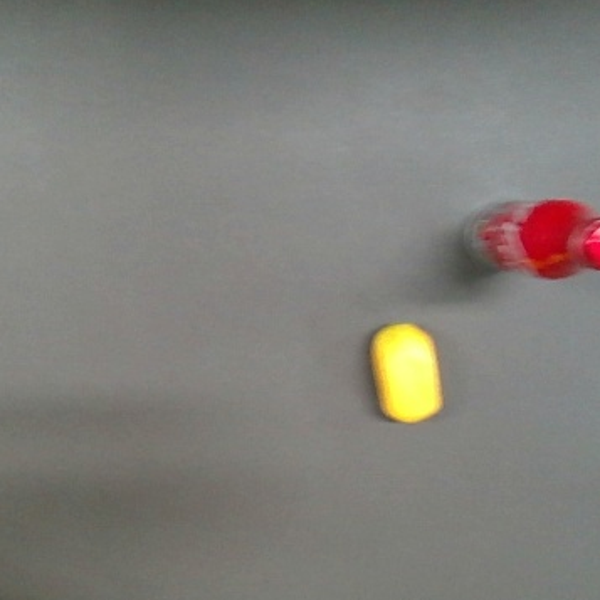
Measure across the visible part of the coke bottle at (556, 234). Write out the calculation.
Actual span ≈ 4.9 cm
Opposite edges: (556, 199), (556, 278)
Span in the image = 278 - 199 = 79 px
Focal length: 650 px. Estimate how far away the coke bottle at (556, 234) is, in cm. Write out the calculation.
Depth = focal length * actual span / span in the image = 650 * 4.9 / 79 = 40.3 cm
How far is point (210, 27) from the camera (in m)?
0.480
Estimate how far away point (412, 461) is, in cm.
56.6
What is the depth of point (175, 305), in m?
0.537
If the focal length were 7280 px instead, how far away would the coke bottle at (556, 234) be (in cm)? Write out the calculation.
Depth = focal length * actual span / span in the image = 7280 * 4.9 / 79 = 451.5 cm
